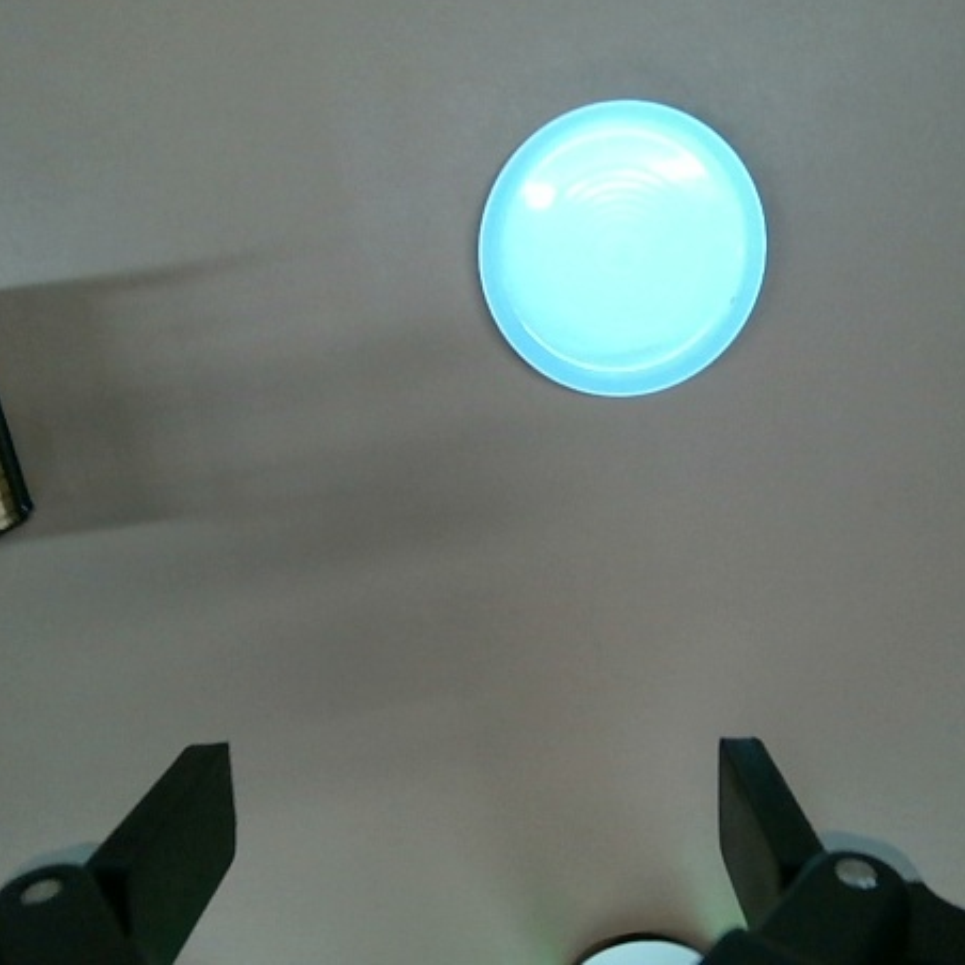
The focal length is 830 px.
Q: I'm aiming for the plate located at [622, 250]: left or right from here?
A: right
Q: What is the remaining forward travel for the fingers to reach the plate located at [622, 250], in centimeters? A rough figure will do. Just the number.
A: 40
